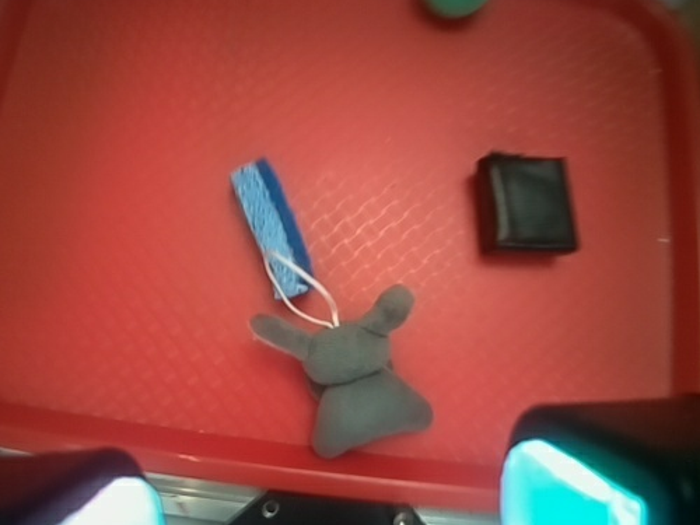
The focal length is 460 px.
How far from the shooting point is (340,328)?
0.20 metres

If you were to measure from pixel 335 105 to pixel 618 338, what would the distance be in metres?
0.19

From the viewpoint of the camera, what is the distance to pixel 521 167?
0.23m

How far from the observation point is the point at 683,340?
0.763 feet

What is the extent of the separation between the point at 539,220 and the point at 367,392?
0.12 m

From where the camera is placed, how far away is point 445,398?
22.8 centimetres

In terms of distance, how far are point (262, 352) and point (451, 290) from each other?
10.1cm

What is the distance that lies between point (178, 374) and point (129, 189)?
0.328ft

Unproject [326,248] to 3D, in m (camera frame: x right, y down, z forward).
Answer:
(-0.012, -0.007, 0.238)

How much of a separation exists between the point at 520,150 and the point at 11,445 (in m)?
0.30

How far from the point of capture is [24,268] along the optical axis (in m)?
0.23

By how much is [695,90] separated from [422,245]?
0.18 m

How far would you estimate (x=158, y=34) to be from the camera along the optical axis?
0.26 m

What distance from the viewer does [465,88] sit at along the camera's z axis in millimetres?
258

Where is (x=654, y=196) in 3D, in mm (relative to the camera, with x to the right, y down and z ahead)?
(168, -37, 253)

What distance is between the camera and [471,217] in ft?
0.80

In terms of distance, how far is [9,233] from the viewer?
232mm

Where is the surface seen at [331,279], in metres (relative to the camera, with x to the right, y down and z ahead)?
(-0.010, 0.008, 0.235)
